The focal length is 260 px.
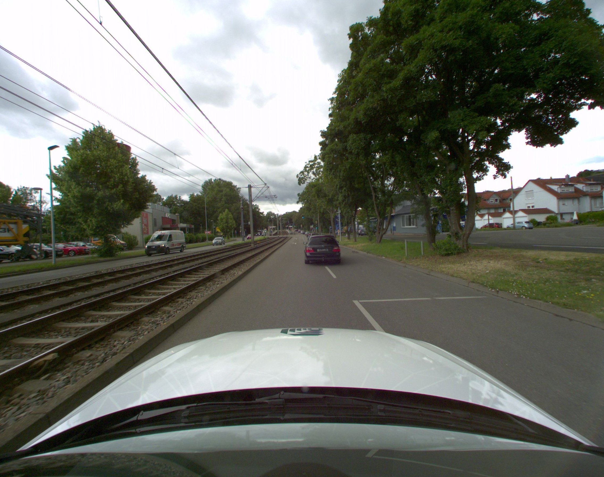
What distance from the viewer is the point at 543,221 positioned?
165 ft

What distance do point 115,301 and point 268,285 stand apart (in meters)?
3.77

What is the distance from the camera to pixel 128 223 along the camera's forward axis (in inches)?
977

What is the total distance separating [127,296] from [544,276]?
1035cm

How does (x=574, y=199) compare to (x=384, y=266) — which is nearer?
(x=384, y=266)

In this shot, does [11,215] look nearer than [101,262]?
Yes

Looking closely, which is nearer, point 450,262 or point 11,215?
point 450,262

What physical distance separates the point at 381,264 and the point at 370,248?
584 centimetres

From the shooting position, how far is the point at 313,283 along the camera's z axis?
26.0 feet

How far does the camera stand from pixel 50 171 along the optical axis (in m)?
20.9

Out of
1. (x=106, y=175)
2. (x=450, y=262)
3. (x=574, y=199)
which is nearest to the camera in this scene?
(x=450, y=262)

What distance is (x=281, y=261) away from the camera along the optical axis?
14050 millimetres

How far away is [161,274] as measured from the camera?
9.80 meters

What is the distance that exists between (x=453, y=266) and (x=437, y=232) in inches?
166

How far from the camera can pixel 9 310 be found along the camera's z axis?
563 cm

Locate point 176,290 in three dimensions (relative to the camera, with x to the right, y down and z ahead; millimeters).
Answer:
(-3500, 1421, 7165)

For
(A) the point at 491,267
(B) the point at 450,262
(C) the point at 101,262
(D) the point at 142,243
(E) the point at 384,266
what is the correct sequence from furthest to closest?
(D) the point at 142,243 > (C) the point at 101,262 > (E) the point at 384,266 > (B) the point at 450,262 > (A) the point at 491,267

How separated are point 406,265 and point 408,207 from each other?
298 centimetres

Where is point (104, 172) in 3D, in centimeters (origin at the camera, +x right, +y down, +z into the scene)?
(-1688, -556, 2160)

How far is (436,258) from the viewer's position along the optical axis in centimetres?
1102

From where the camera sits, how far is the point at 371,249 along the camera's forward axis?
1738cm

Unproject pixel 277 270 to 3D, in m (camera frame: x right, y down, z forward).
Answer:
(-1.01, 1.32, 10.83)

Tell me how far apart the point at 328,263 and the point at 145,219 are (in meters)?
47.4
